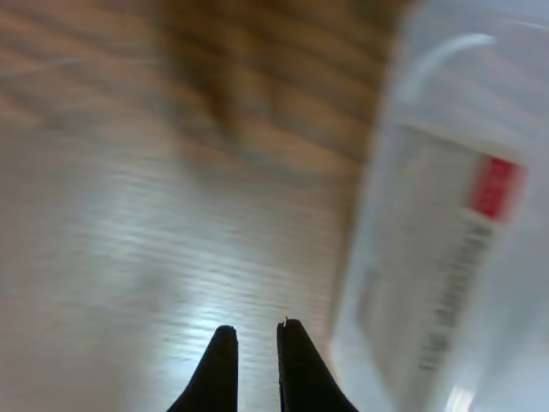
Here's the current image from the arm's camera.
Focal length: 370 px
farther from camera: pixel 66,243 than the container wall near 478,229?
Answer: No.
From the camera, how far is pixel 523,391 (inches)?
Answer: It's roughly 8.6in from the lens.
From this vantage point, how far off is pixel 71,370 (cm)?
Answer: I'd say 16.8cm.
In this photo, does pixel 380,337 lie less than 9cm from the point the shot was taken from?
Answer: No.
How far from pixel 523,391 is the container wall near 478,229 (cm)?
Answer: They're about 12.1cm apart.
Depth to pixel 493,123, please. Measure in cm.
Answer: Looks like 15.8cm.
